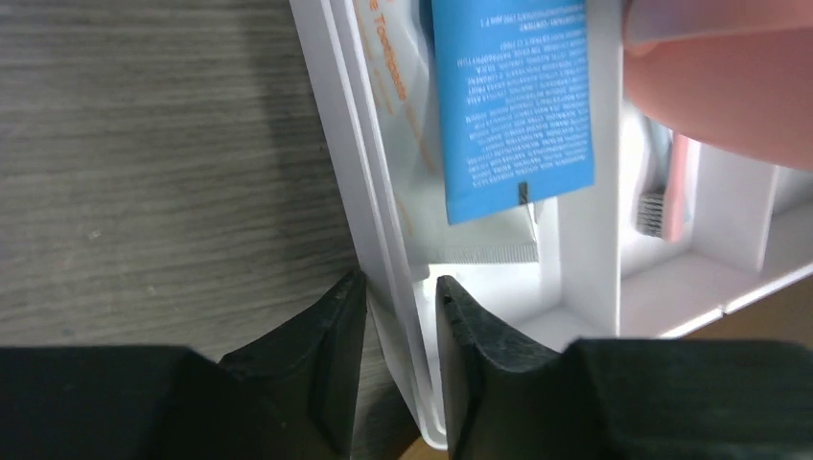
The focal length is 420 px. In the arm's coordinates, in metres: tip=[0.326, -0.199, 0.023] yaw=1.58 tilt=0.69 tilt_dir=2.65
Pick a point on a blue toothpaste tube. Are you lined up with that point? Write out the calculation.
Blue toothpaste tube: pixel (509, 42)
Spot straight below the gripper: (394, 277)
Gap right in the picture ≈ 0.009 m
Gap up in the picture ≈ 0.073 m
Picture right, in the arm's axes = (cos(yaw), sin(yaw)) = (cos(1.58), sin(1.58)) = (-0.009, 1.000)
Picture up, in the arm's axes = (-sin(yaw), cos(yaw)) = (-1.000, -0.009)
Move = gap right · picture right + gap up · picture up = 0.009 · (-0.009, 1.000) + 0.073 · (-1.000, -0.009) = (-0.073, 0.008) m
Goal = tip + move = (0.326, -0.199) + (-0.073, 0.008) = (0.253, -0.191) m
Distance to move = √((-0.073)² + 0.008²) = 0.073 m
Lined up (within 0.02 m)? 0.073 ≥ 0.02, so no
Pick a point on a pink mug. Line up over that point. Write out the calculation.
Pink mug: pixel (718, 57)
Spot straight below the gripper: (394, 277)
Gap right in the picture ≈ 0.063 m
Gap up in the picture ≈ 0.071 m
Picture right, in the arm's axes = (cos(yaw), sin(yaw)) = (cos(1.58), sin(1.58)) = (-0.009, 1.000)
Picture up, in the arm's axes = (-sin(yaw), cos(yaw)) = (-1.000, -0.009)
Move = gap right · picture right + gap up · picture up = 0.063 · (-0.009, 1.000) + 0.071 · (-1.000, -0.009) = (-0.072, 0.062) m
Goal = tip + move = (0.326, -0.199) + (-0.072, 0.062) = (0.254, -0.137) m
Distance to move = √((-0.072)² + 0.062²) = 0.095 m
Lined up before the move (within 0.02 m)? 0.095 ≥ 0.02, so no
